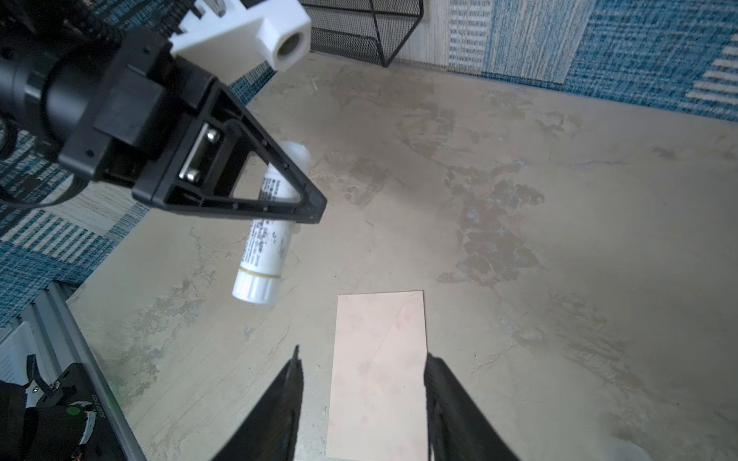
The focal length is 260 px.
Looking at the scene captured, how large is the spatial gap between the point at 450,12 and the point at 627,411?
0.543 metres

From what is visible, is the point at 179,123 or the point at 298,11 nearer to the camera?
the point at 179,123

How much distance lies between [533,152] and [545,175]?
0.041 m

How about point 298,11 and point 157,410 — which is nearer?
point 298,11

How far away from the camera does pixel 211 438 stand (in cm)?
31.9

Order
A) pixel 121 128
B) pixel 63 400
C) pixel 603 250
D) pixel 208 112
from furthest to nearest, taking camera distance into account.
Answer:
pixel 63 400
pixel 603 250
pixel 208 112
pixel 121 128

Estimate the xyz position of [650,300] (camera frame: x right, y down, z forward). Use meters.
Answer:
(0.285, 0.066, 0.273)

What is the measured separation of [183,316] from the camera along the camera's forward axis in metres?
0.404

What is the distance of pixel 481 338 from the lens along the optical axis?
0.967ft

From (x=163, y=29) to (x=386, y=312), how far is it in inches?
11.99

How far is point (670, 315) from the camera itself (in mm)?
264

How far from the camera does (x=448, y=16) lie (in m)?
0.448

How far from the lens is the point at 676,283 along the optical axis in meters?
0.274

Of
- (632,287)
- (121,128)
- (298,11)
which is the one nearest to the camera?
(121,128)

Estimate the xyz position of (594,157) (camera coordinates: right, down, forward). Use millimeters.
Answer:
(297, -90, 352)

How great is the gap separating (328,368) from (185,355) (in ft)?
0.722

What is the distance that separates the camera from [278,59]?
0.565 feet

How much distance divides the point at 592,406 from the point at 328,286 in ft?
0.981

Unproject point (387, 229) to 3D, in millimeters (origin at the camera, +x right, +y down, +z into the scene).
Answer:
(25, -1, 382)

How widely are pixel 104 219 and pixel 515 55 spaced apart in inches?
33.07

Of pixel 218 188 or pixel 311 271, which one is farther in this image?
pixel 311 271

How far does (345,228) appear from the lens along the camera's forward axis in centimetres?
39.9

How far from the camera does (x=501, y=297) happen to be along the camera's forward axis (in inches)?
12.09
